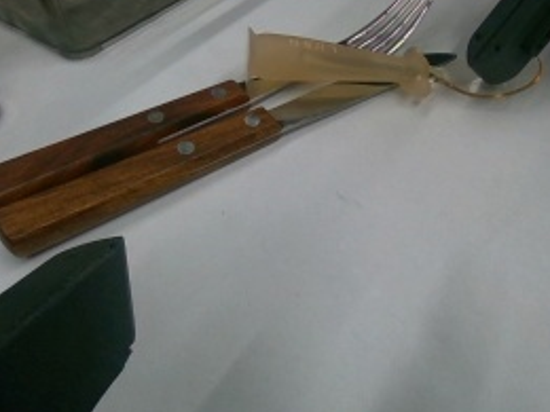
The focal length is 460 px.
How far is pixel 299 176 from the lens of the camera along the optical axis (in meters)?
0.170

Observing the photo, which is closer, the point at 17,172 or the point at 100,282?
the point at 100,282

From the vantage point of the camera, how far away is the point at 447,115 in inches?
7.68

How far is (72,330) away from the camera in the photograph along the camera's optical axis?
72 millimetres

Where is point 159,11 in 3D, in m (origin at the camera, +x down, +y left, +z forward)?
(-0.095, 0.056, 0.233)

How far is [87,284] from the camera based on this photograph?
2.96 inches

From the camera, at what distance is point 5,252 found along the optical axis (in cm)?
14.7

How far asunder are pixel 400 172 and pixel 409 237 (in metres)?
0.031

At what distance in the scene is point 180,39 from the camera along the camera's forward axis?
0.223 metres

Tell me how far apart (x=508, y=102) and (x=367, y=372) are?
0.481 ft

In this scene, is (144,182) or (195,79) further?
(195,79)

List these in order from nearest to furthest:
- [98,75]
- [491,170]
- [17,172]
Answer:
1. [17,172]
2. [491,170]
3. [98,75]

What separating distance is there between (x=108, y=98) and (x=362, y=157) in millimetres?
106

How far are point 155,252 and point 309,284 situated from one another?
50mm

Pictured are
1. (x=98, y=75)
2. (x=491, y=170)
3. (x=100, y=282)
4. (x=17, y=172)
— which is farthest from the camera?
(x=98, y=75)

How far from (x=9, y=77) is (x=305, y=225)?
0.142 meters

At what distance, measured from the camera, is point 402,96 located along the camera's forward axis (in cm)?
20.2

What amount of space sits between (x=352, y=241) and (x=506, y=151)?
0.273 feet

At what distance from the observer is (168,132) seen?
172 millimetres

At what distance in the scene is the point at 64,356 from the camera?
2.75 inches

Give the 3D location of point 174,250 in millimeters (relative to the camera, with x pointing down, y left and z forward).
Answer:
(14, 32, 149)

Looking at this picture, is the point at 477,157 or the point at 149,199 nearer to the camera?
the point at 149,199

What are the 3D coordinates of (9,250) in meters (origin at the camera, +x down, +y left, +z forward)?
(0.013, 0.077, 0.140)
